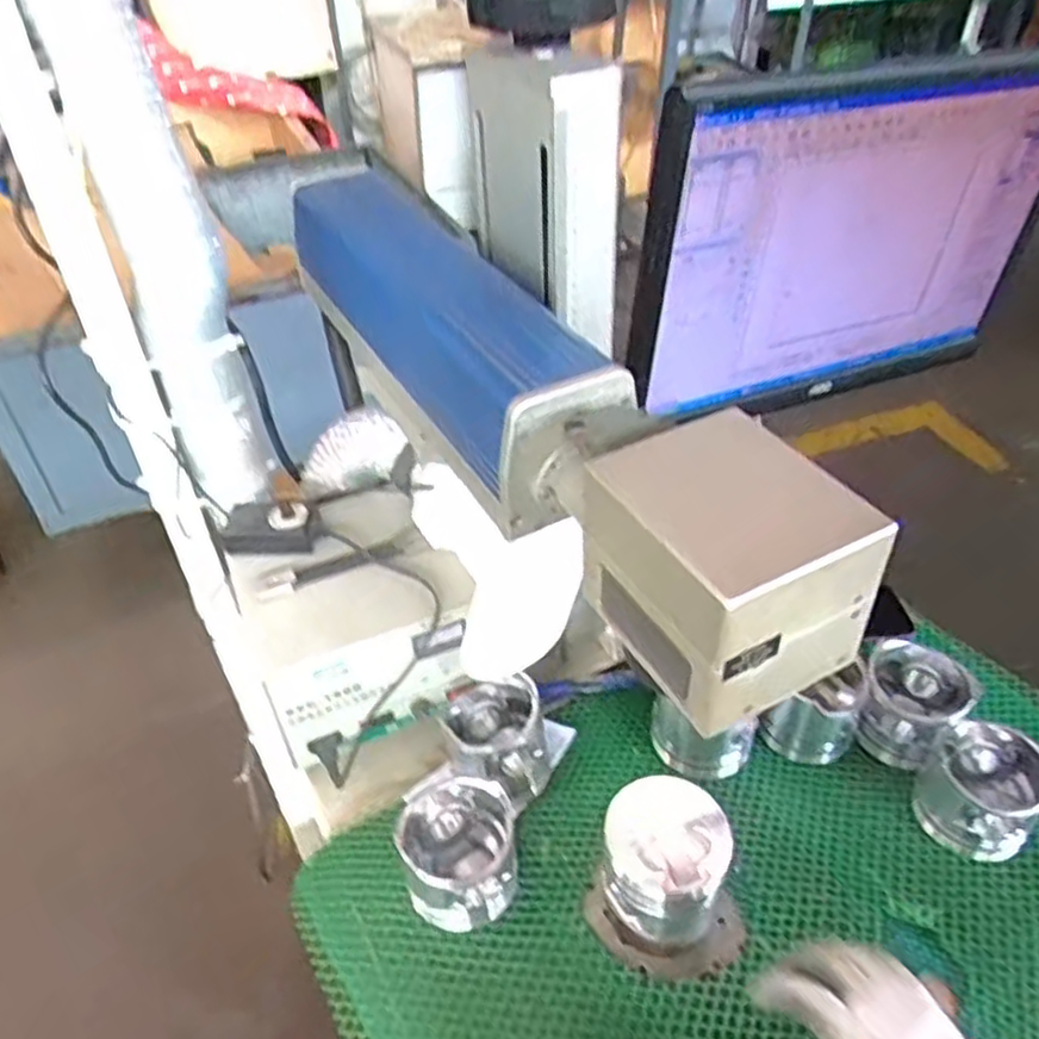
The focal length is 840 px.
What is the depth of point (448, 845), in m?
0.637
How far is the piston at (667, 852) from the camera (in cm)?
64.2
